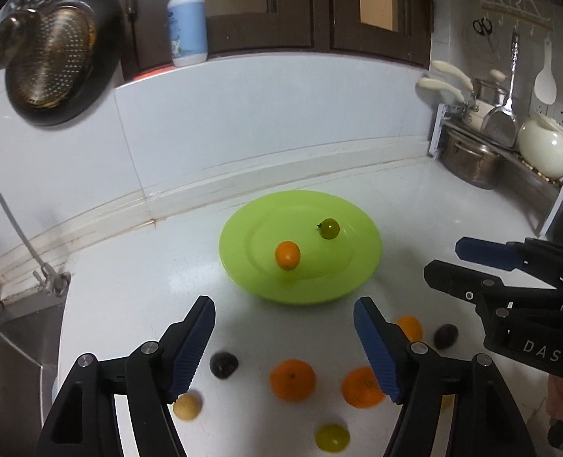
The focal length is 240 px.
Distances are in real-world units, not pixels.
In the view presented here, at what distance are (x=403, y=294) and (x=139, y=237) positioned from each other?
0.41m

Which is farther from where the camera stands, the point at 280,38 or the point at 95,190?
the point at 280,38

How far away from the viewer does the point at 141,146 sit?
0.33 m

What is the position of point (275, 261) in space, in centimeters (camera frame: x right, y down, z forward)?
(-0.7, 4.2, 30.9)

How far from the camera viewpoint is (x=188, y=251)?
1.101ft

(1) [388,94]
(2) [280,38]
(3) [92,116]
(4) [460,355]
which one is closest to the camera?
(4) [460,355]

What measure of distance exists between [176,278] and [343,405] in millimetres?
253

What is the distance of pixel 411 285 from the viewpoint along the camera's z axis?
0.27 meters

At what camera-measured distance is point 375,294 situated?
267 mm

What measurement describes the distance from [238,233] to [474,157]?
0.56 m

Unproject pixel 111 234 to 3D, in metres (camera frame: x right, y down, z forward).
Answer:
(-0.316, 0.008, 0.369)

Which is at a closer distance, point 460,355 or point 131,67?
point 460,355

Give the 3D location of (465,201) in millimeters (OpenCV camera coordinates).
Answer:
(401, -62, 415)

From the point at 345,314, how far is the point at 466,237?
0.15 meters

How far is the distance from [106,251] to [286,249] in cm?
31.7

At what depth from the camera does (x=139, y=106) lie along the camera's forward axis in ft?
0.94

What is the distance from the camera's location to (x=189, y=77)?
0.29 meters

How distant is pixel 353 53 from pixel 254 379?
60.4 centimetres

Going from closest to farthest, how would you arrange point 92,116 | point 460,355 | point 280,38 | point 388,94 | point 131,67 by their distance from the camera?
point 460,355, point 92,116, point 131,67, point 280,38, point 388,94

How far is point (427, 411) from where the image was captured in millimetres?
41

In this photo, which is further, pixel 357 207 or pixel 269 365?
pixel 357 207

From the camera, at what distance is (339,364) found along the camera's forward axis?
20.6 centimetres

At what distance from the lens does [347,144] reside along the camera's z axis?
484mm
